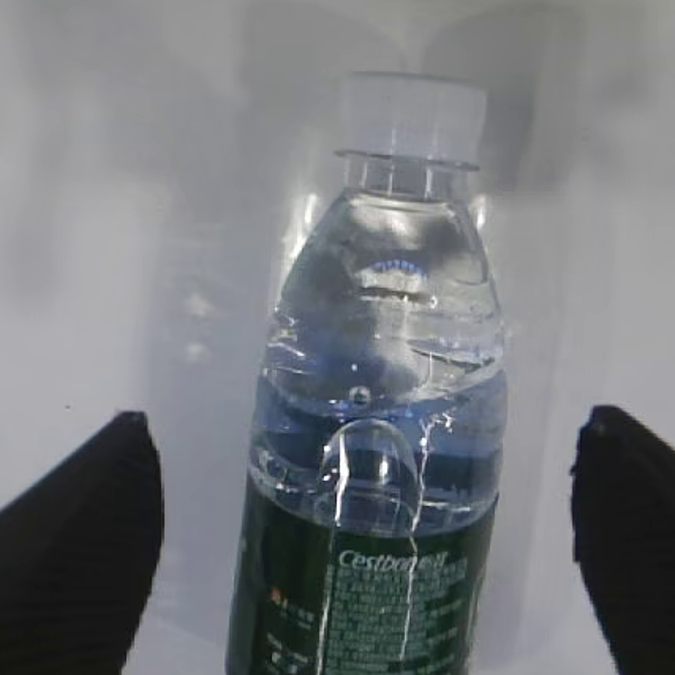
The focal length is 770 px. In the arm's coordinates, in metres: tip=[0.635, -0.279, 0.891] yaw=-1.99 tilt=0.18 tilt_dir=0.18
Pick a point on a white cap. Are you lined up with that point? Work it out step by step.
White cap: pixel (395, 113)
Spot straight below the gripper: (378, 339)
Gap right in the image: about 0.002 m
Gap up in the image: about 0.044 m
Image right, in the arm's axes = (cos(yaw), sin(yaw)) = (cos(-1.99), sin(-1.99)) = (-0.407, -0.913)
Image up, in the arm's axes = (-sin(yaw), cos(yaw)) = (0.913, -0.407)
Move = gap right * image right + gap up * image up = 0.002 * (-0.407, -0.913) + 0.044 * (0.913, -0.407) = (0.039, -0.020) m
Goal = tip + move = (0.635, -0.279) + (0.039, -0.020) = (0.674, -0.299) m
Length of the move = sqrt(0.039^2 + (-0.020)^2) = 0.044 m
Lined up (within 0.02 m)? 0.044 >= 0.02, so no
